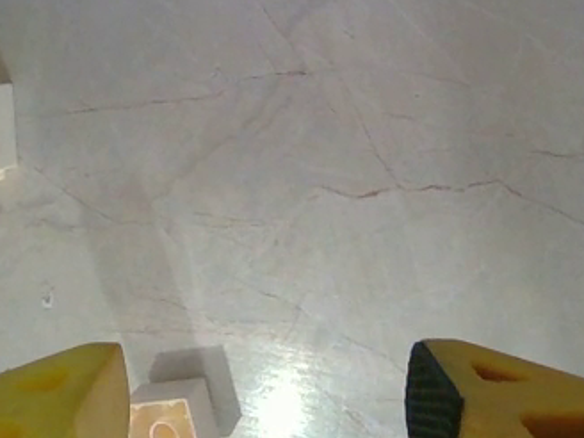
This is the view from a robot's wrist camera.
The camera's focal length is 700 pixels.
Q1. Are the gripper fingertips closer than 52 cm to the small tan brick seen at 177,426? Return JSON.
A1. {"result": true}

